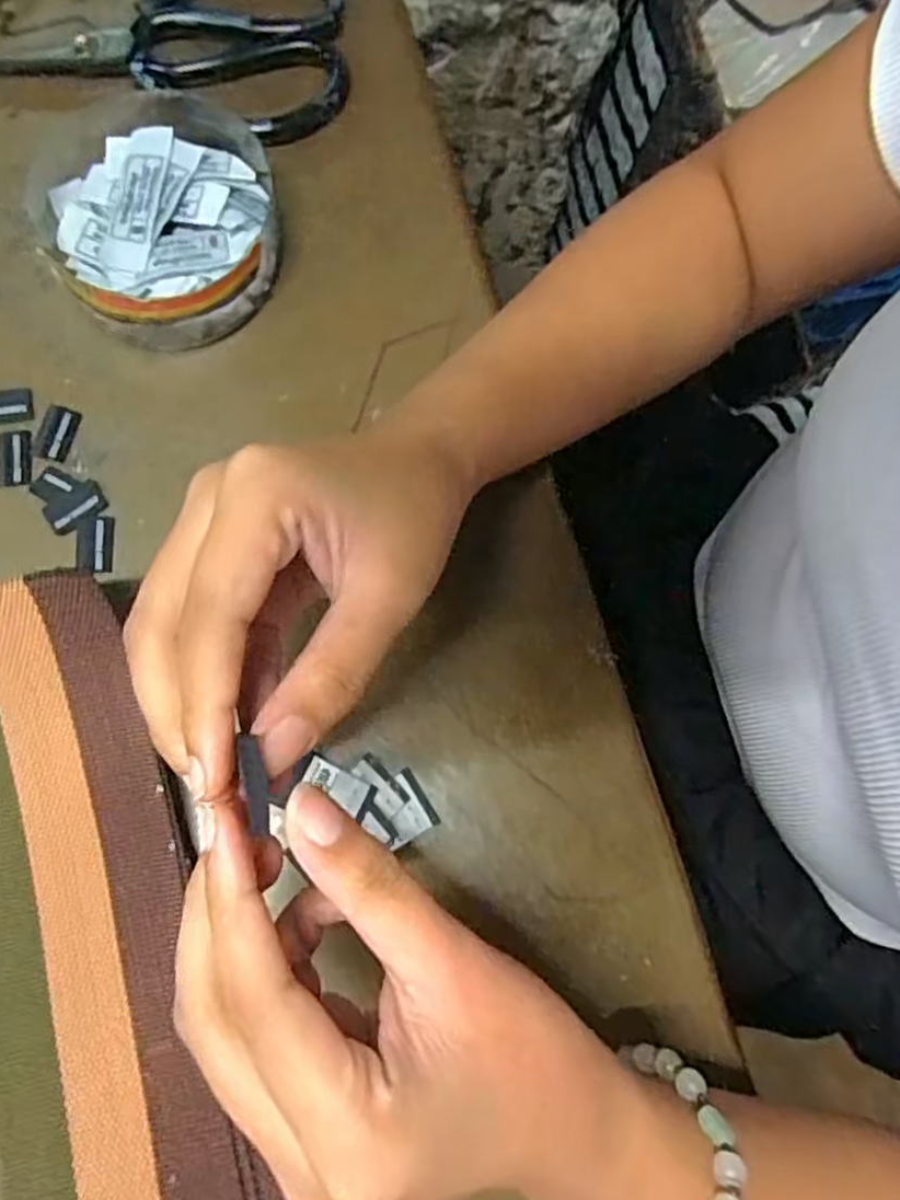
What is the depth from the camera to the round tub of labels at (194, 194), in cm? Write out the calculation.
Opposite edges: (163, 93), (163, 352)
Actual size across the line of sight ≈ 11.1 cm
Apparent size = 352 − 93 = 259 px
Focal length ≈ 750 px
Depth = focal length × actual size ÷ apparent size = 750 × 11.1 ÷ 259 = 32.1 cm
